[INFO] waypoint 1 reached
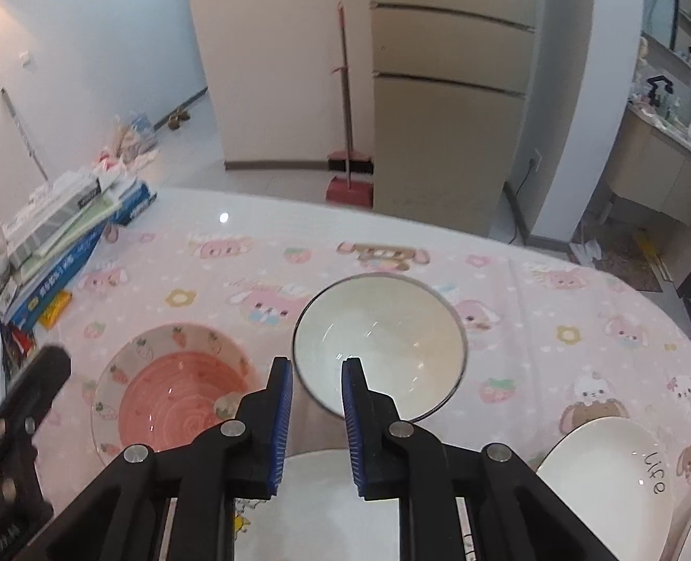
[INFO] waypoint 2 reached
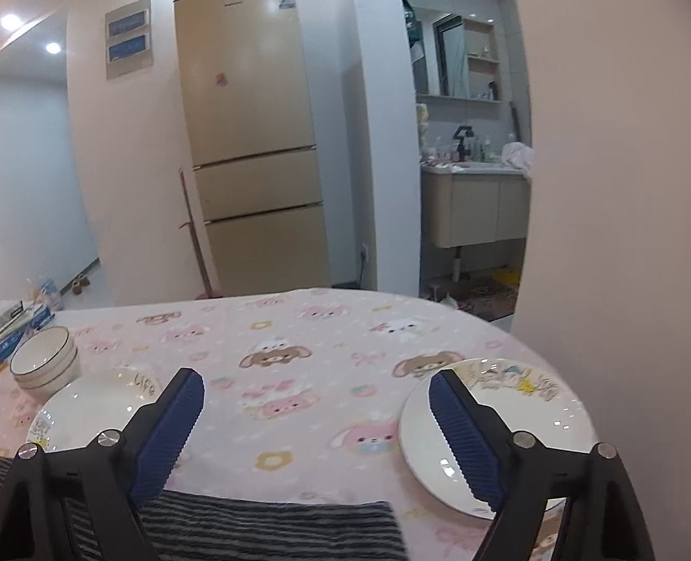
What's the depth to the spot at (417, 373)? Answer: Its depth is about 388 millimeters.
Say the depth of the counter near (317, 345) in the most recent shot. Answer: It's about 456 millimeters away.
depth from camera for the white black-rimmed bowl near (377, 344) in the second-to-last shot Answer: Roughly 248 millimeters from the viewpoint.
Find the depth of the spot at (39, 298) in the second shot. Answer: I'd estimate 1889 millimeters.
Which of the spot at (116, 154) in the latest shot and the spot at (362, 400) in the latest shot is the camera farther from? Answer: The spot at (116, 154) in the latest shot is further away.
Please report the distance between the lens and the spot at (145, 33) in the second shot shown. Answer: About 1178 millimeters from the camera.
